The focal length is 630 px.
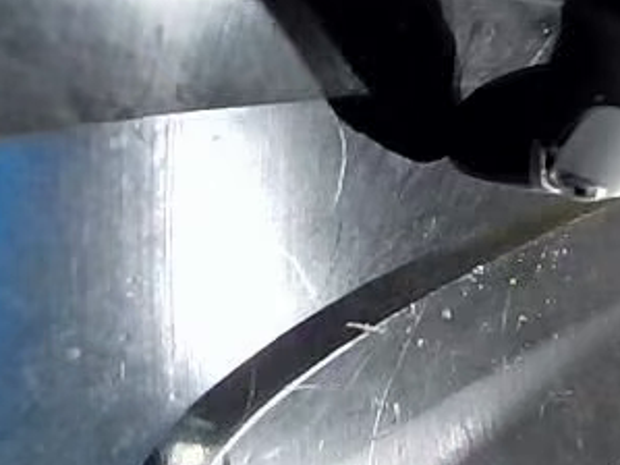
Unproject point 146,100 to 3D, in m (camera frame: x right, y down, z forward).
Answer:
(-0.021, -0.017, 0.078)

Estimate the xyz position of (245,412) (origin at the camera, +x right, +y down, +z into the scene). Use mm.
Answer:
(-9, 25, 86)

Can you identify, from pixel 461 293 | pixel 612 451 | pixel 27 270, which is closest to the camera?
pixel 27 270

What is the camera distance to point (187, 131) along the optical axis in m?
0.081

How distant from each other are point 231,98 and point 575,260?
8.4 centimetres

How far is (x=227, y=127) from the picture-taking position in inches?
3.31

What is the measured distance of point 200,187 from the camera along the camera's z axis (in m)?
0.082

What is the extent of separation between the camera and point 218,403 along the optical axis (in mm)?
84

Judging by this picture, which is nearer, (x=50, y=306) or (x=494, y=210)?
(x=50, y=306)

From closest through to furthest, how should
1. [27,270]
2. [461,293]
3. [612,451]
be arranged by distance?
[27,270], [461,293], [612,451]

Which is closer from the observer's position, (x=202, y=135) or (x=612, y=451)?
(x=202, y=135)

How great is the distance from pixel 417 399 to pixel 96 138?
6.6cm

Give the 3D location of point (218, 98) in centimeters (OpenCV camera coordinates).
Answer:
(-1.2, -1.8, 8.3)

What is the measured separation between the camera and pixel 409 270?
10.3 centimetres

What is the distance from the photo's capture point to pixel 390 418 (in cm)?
10.1

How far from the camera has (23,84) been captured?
0.070 metres

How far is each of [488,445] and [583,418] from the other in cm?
3.3

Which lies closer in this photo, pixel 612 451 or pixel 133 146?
pixel 133 146

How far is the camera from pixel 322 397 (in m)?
0.093

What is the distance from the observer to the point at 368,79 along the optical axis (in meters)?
0.097

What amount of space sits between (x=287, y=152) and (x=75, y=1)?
0.033 m

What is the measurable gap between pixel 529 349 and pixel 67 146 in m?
0.093
